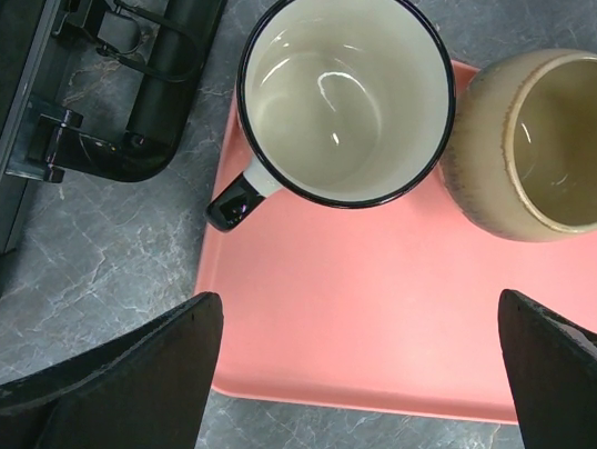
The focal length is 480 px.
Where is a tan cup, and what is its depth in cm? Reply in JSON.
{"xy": [550, 146], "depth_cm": 28.2}
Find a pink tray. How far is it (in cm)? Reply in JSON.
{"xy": [357, 290], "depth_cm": 30.0}
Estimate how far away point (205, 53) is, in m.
0.250
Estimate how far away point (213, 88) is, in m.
0.266
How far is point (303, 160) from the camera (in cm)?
27.3
